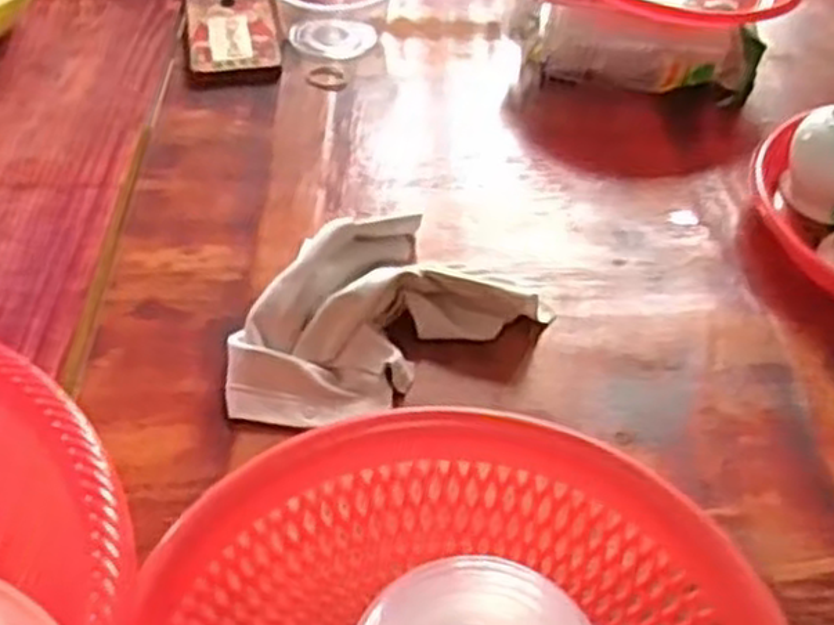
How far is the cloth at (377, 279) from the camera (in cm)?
60.8
